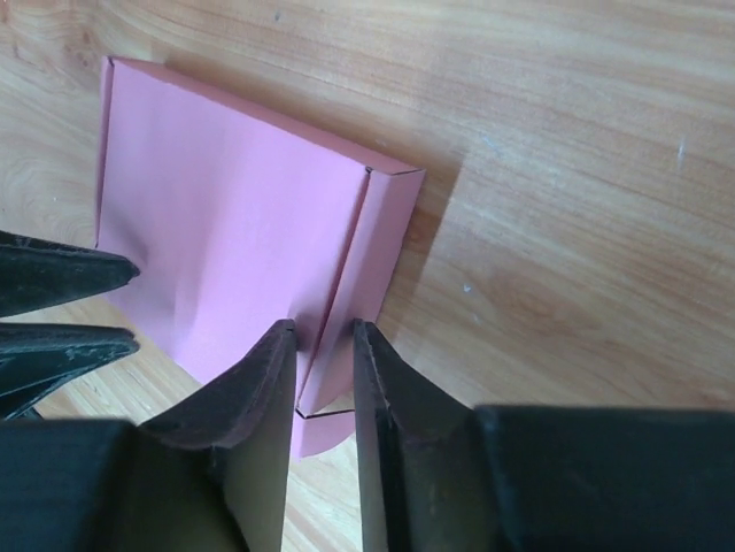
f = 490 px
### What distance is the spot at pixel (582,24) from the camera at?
Somewhere near 11.5 cm.

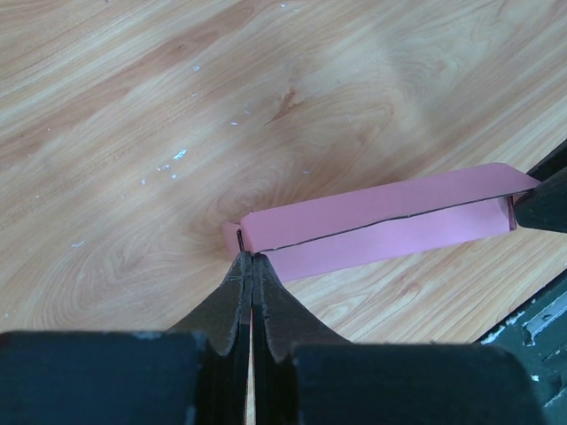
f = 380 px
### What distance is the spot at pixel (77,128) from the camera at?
Somewhere near 21.4 cm.

